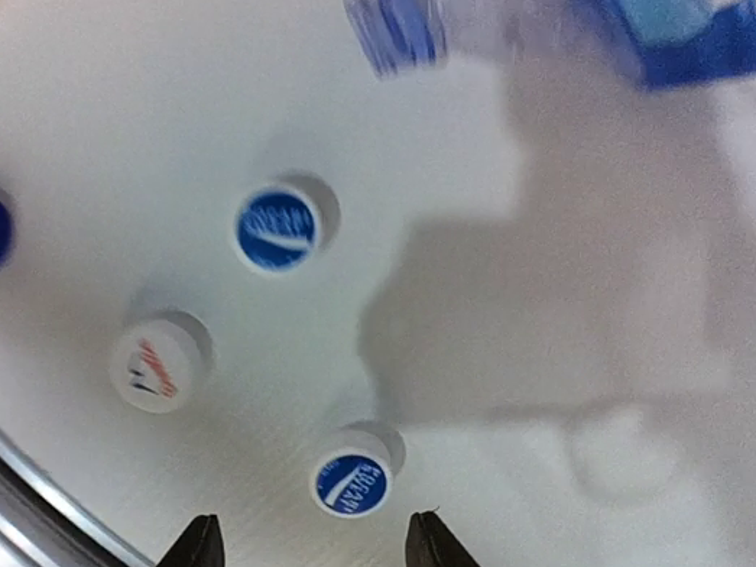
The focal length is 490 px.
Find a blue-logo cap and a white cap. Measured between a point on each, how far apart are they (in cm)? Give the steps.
Blue-logo cap: pixel (350, 488), depth: about 16.2 cm
White cap: pixel (159, 359), depth: about 16.1 cm
Difference across the image: about 7.9 cm
Depth difference = 16.2 - 16.1 = 0.1 cm
Distance = sqrt(difference across the image^2 + depth difference^2) = sqrt(7.9^2 + 0.1^2) = 7.9 cm
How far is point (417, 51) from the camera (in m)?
0.140
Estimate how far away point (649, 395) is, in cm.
17.0
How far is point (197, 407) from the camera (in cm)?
17.6
